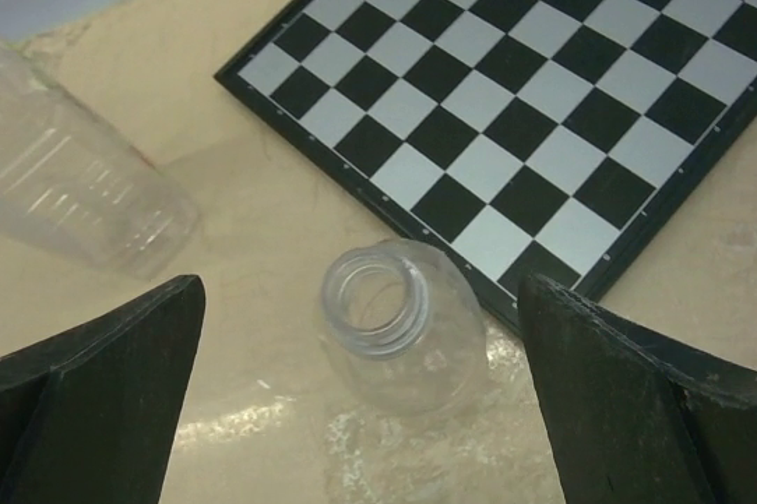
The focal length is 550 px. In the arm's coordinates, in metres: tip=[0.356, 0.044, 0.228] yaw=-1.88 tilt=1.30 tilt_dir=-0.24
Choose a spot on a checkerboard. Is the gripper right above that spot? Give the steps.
Checkerboard: pixel (521, 69)
Spot straight below the gripper: (445, 384)
Gap right in the picture ≈ 0.067 m
Gap up in the picture ≈ 0.200 m
Picture right, in the arm's axes = (cos(yaw), sin(yaw)) = (cos(-1.88), sin(-1.88)) = (-0.304, -0.953)
Picture up, in the arm's axes = (-sin(yaw), cos(yaw)) = (0.953, -0.304)
Move = gap right × picture right + gap up × picture up = 0.067 × (-0.304, -0.953) + 0.200 × (0.953, -0.304) = (0.170, -0.125) m
Target = tip + move = (0.356, 0.044) + (0.170, -0.125) = (0.526, -0.081) m
Length of the move = √(0.170² + (-0.125)²) = 0.211 m
Lined up (within 0.02 m)? 0.211 ≥ 0.02, so no
